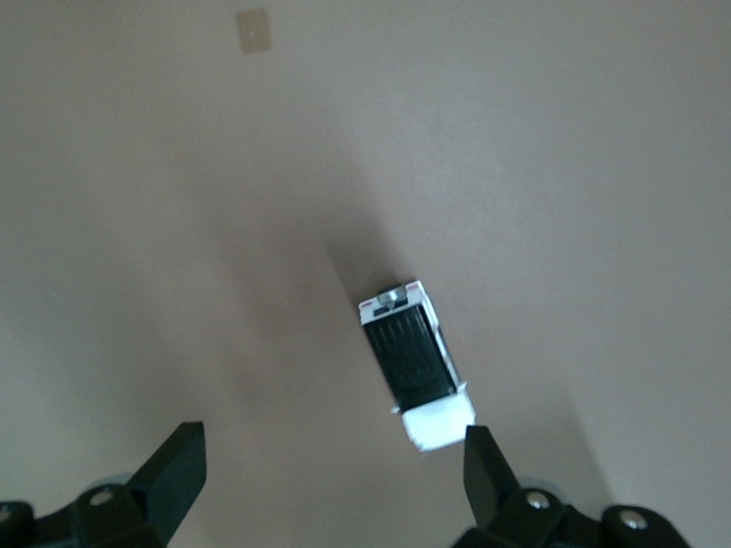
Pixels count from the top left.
Operator: Robot, is the toy located at 414,365 under 0.08 meters from your finger tips? Reply YES or NO.
Robot: NO
